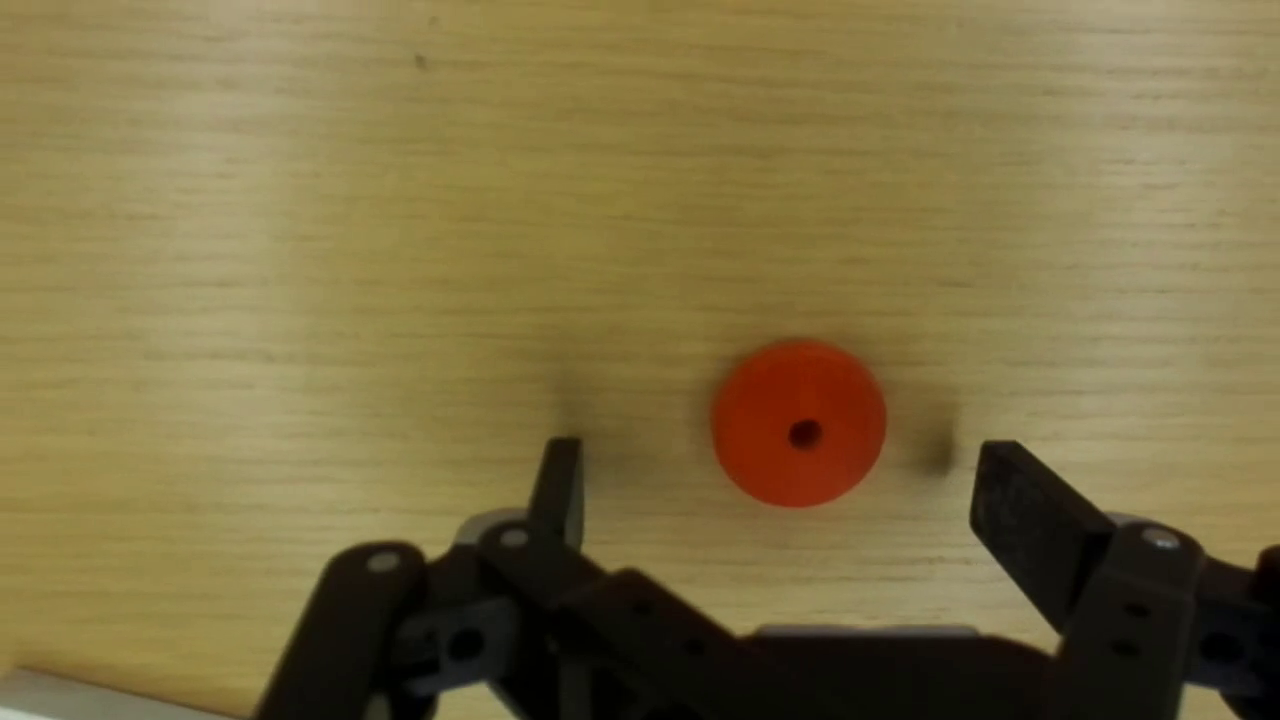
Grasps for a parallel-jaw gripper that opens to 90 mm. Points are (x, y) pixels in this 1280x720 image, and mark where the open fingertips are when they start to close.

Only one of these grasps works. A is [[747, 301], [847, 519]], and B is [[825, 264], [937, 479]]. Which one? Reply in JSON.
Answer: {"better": "A", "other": "slips"}

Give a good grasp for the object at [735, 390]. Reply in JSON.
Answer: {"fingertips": [[677, 482], [916, 347]]}

